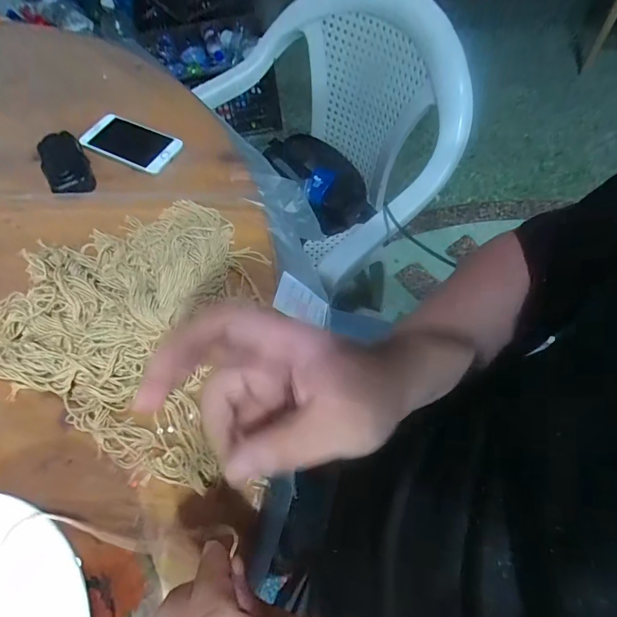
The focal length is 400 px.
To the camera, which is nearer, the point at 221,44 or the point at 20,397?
the point at 20,397

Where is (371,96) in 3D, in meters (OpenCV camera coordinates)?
(0.123, -0.415, 0.779)

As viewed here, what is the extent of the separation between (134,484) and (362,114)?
0.778 m

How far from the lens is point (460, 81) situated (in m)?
0.766

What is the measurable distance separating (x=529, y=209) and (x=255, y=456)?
155.4 centimetres

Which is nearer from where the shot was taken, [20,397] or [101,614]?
[101,614]

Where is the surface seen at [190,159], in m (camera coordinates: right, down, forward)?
(-0.152, -0.192, 0.512)

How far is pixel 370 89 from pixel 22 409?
0.758m

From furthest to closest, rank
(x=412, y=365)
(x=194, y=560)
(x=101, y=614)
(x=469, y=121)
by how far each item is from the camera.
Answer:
(x=469, y=121), (x=194, y=560), (x=412, y=365), (x=101, y=614)

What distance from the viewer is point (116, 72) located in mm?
590

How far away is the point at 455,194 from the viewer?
4.714 ft

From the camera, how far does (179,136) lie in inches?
20.33

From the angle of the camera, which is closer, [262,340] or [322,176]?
[262,340]

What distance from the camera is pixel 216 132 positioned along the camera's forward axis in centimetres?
53.6

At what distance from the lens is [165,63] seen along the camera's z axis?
1310mm

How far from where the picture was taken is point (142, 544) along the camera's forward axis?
31.6 centimetres

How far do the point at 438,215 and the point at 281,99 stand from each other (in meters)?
0.666

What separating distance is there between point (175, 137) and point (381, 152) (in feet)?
1.544

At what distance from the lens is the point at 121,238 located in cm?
45.5

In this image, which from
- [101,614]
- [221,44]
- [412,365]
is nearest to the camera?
[101,614]

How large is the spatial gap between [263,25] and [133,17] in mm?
509

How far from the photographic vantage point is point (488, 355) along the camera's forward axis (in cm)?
33.0

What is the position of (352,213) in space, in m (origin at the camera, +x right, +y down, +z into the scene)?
(0.099, -0.213, 0.893)
